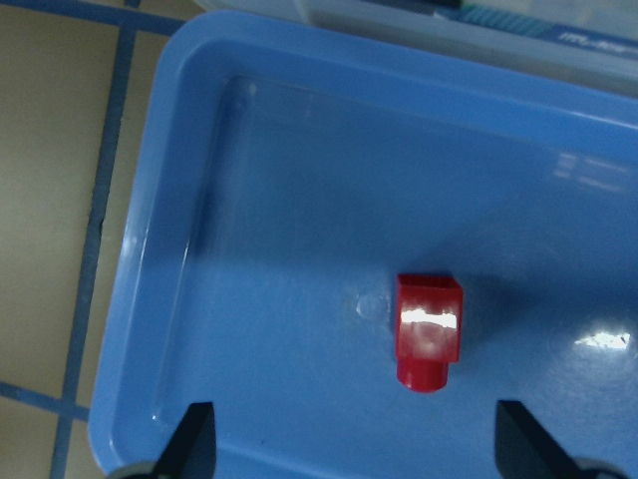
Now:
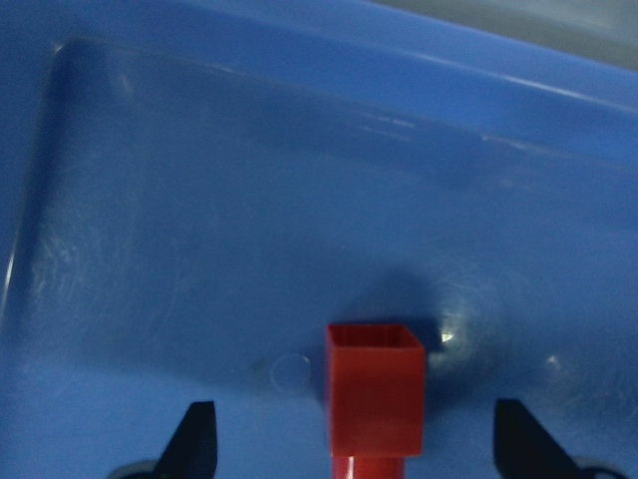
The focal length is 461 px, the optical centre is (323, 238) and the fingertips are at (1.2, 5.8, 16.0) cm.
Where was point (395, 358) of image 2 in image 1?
[443, 295]
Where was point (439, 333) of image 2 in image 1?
[483, 282]
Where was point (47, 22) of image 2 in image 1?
[221, 66]
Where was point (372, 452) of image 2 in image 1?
[424, 356]
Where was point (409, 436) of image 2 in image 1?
[450, 348]
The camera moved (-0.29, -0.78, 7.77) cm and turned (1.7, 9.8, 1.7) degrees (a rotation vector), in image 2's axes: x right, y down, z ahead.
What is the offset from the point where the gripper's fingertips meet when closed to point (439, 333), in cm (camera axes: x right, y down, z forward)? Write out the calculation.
In image 1: (483, 282)
Lens distortion: small
Without the rotation = (483, 282) rotated by (-1.7, -9.8, -1.7) degrees = (401, 290)
Parallax in y = 290 - 333 = -43 px
Pixels from centre = 290 - 238 = 52 px
Depth = (focal length × move down - pixels from centre × move ahead) / parallax = (461 × (-0.78) - 52 × 7.77) / (-43) = (-359.58 - 404.04) / (-43) = -763.62 / (-43) = 17.8 cm
Right of the camera = (x - centre x) × depth / focal length = (439 - 323) × 17.8 / 461 = 4.5 cm
Down from the camera = (y - centre y) × depth / focal length = (333 - 238) × 17.8 / 461 = 3.7 cm
Offset = (right, down, depth) - fingertips = (4.5, 3.7, 17.8) - (1.2, 5.8, 16.0) = (3.3, -2.1, 1.8) cm
Between the fingers? no
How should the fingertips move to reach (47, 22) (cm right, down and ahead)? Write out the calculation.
In image 1: (221, 66)
Lens distortion: small
Without the rotation = (221, 66) rotated by (-1.7, -9.8, -1.7) degrees = (131, 77)
Parallax in x = 131 - 47 = 84 px
Pixels from centre = 131 - 323 = -192 px
Depth = (focal length × move right - pixels from centre × move ahead) / parallax = (461 × (-0.29) - (-192) × 7.77) / 84 = (-133.69 - (-1491.84)) / 84 = 1358.15 / 84 = 16.2 cm
Right of the camera = (x - centre x) × depth / focal length = (47 - 323) × 16.2 / 461 = -9.7 cm
Down from the camera = (y - centre y) × depth / focal length = (22 - 238) × 16.2 / 461 = -7.6 cm
Offset = (right, down, depth) - fingertips = (-9.7, -7.6, 16.2) - (1.2, 5.8, 16.0) = (-10.9, -13.4, 0.2) cm
Between the fingers? no
